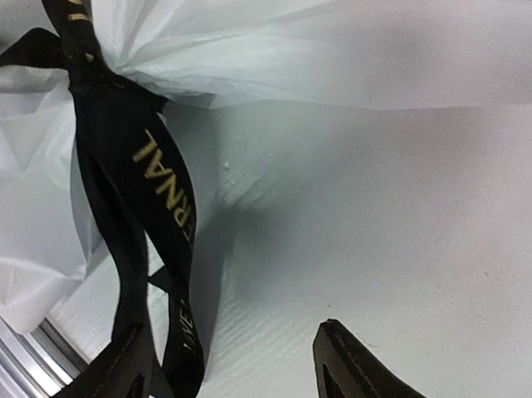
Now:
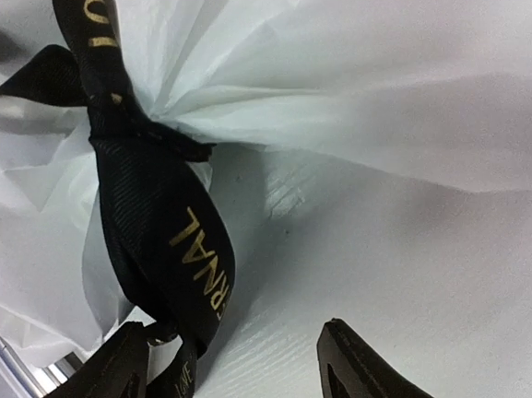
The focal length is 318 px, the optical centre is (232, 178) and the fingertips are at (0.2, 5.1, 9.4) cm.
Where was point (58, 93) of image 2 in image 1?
[42, 59]
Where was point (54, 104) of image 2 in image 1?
[40, 67]
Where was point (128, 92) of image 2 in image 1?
[98, 55]
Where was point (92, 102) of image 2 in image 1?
[71, 60]
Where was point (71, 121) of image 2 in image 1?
[52, 83]
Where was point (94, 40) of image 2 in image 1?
[72, 16]
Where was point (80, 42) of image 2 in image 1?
[61, 16]
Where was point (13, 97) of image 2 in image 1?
[4, 66]
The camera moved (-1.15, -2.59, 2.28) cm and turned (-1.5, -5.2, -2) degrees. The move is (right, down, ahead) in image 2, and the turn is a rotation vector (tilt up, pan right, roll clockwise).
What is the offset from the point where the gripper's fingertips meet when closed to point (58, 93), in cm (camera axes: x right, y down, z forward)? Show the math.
Match in image 1: (42, 59)
Lens distortion: too large to triangulate
Depth ≈ 8.9 cm
Right of the camera ≈ -5.6 cm
Down from the camera ≈ -2.7 cm
Offset = (right, down, depth) − fingertips = (-5.6, -2.7, 8.9) − (0.2, 5.1, 9.4) = (-5.8, -7.8, -0.5) cm
Between the fingers? no
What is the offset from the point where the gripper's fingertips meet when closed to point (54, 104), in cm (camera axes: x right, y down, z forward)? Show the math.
Match in image 1: (40, 67)
Lens distortion: too large to triangulate
Depth ≈ 8.9 cm
Right of the camera ≈ -5.7 cm
Down from the camera ≈ -2.4 cm
Offset = (right, down, depth) − fingertips = (-5.7, -2.4, 8.9) − (0.2, 5.1, 9.4) = (-5.9, -7.5, -0.5) cm
Between the fingers? no
